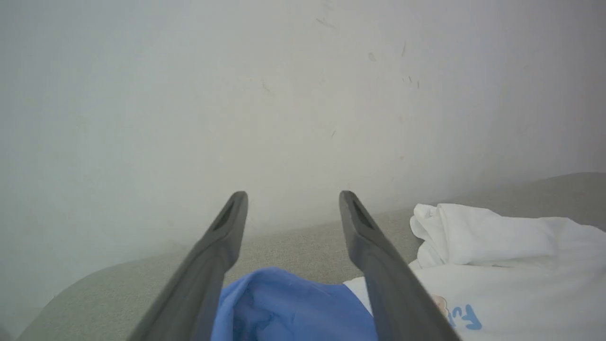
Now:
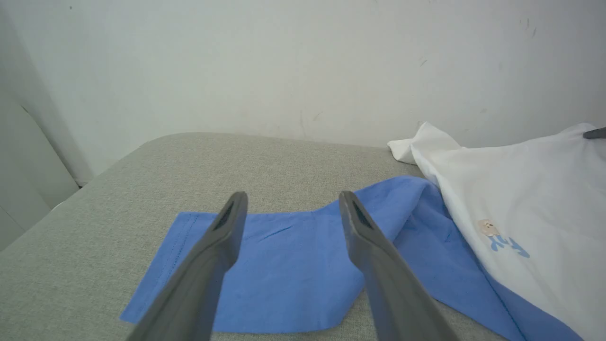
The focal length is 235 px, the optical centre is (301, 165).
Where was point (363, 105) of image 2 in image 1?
[298, 185]
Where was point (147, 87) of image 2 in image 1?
[55, 224]
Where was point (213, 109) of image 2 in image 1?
[138, 228]
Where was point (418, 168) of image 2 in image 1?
hidden
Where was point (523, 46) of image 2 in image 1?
[421, 101]
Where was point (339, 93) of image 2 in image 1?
[271, 180]
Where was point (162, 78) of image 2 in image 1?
[70, 210]
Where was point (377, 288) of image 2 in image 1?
on the gripper
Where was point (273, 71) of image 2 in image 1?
[196, 175]
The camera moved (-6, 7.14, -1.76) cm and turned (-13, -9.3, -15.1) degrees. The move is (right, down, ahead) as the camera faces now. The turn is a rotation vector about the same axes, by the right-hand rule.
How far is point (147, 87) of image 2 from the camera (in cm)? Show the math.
In image 1: (55, 224)
Lens distortion: too large to triangulate
Estimated depth ≈ 57.9 cm
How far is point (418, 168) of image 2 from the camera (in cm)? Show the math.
In image 1: hidden, so can't triangulate
Estimated depth ≈ 34.1 cm
